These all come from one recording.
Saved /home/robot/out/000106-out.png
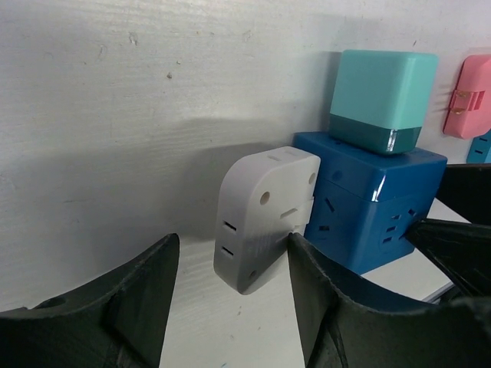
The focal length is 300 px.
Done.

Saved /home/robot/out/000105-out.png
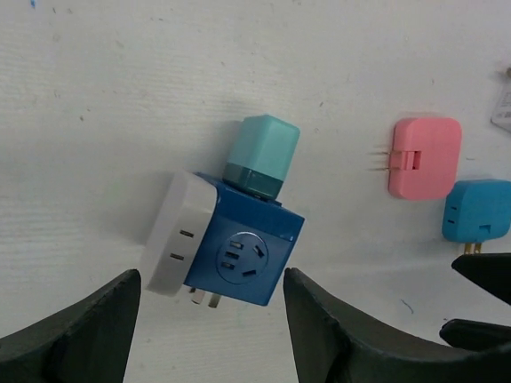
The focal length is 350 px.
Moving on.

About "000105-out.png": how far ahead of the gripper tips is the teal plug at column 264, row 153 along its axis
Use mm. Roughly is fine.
75 millimetres in the pointing direction.
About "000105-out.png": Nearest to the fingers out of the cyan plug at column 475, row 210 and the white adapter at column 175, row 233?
My pick is the white adapter.
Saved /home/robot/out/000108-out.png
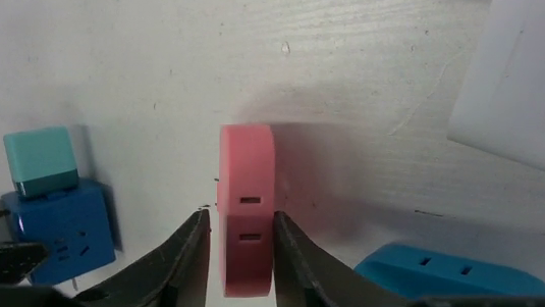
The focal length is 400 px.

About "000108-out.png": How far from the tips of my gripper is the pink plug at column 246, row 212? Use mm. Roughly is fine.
Around 10 millimetres to the pink plug at column 246, row 212.
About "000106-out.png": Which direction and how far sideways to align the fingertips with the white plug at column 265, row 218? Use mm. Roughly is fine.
Roughly 14 millimetres right.
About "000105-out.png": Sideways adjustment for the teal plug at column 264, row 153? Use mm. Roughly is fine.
27 millimetres right.
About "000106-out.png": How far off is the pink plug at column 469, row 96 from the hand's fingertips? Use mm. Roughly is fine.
Roughly 216 millimetres.
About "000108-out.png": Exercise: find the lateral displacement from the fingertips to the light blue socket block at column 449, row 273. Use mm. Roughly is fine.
67 millimetres right or so.
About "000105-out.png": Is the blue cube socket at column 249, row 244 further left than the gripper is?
No.
